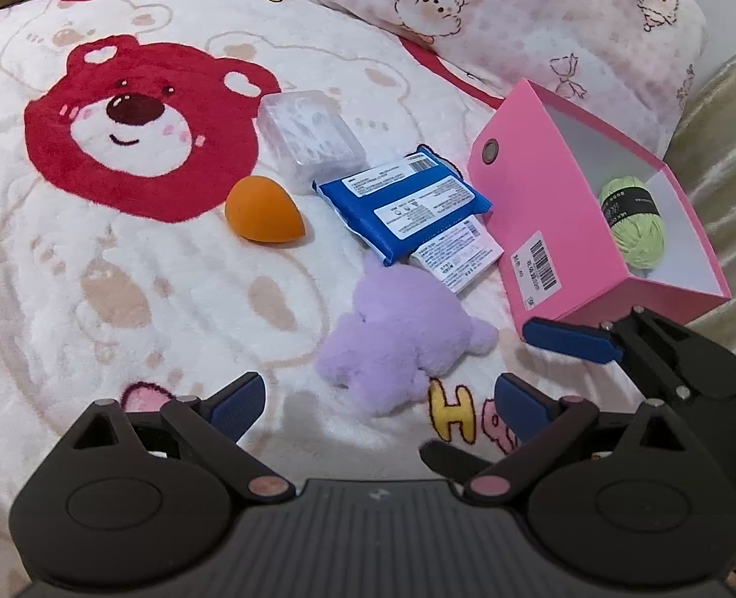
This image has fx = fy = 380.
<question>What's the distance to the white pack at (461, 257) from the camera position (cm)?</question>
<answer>~26cm</answer>
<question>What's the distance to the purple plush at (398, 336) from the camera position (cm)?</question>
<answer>~20cm</answer>
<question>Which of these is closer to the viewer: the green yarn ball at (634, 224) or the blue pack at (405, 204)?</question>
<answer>The blue pack</answer>
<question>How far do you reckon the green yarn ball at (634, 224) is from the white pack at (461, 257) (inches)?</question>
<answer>~10in</answer>
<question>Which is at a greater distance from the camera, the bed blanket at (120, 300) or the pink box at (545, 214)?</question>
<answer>The pink box</answer>
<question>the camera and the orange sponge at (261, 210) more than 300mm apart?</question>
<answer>No</answer>
